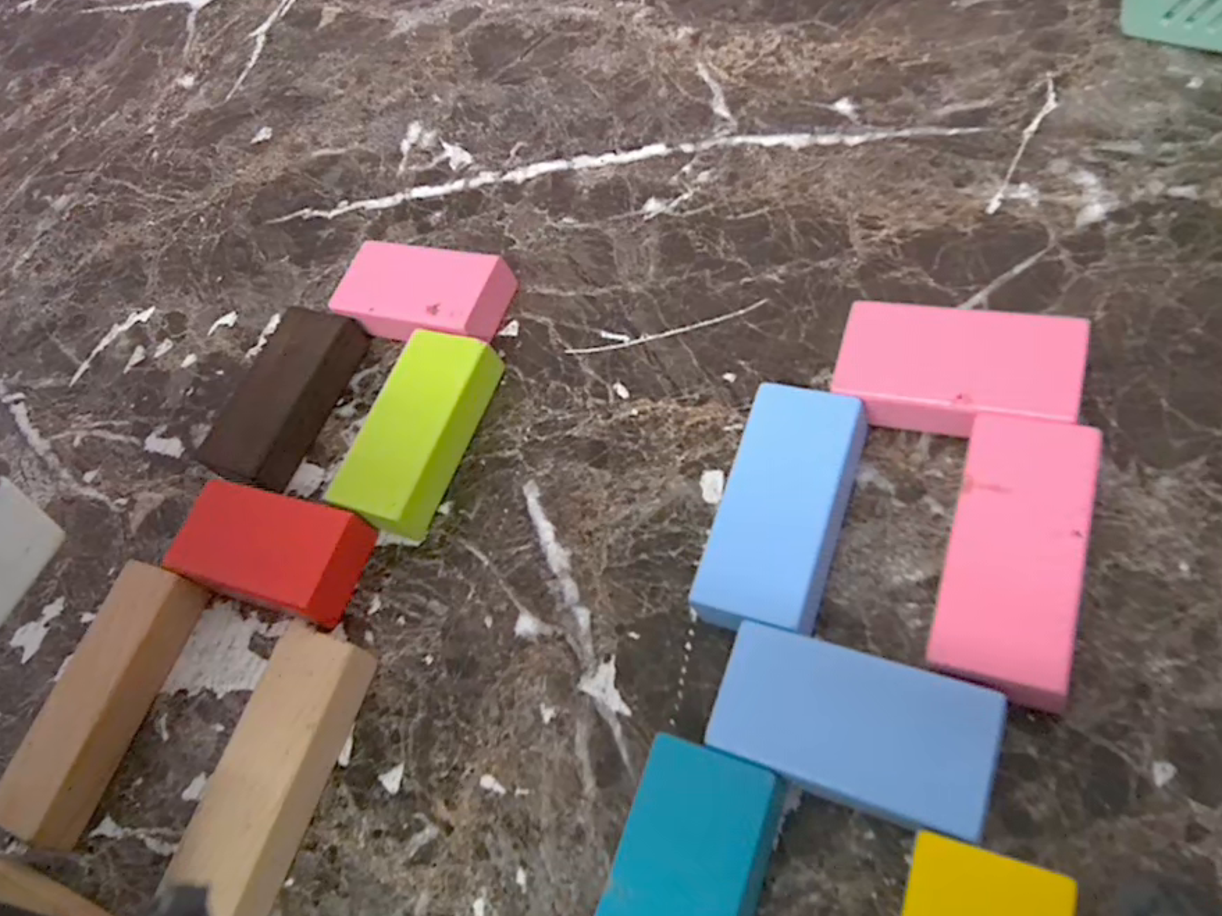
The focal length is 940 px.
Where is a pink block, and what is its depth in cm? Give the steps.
Location: (1030, 477)
Endpoints: (995, 687), (1033, 420)
Size in the image = sqrt((1033 - 995)**2 + (687 - 420)**2) = 270 px
True size ~ 6.0 cm
Depth = focal length * true size / size in the image = 940 * 6.0 / 270 = 20.9 cm
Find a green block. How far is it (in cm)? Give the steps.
Location: (391, 483)
Endpoints: (371, 521), (463, 337)
Size in the image = sqrt((463 - 371)**2 + (521 - 337)**2) = 206 px
True size ~ 6.0 cm
Depth = focal length * true size / size in the image = 940 * 6.0 / 206 = 27.4 cm
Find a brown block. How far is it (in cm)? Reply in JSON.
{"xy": [49, 795], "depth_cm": 26.1}
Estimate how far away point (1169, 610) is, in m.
0.209
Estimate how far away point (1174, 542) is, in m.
0.216
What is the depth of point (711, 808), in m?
0.204
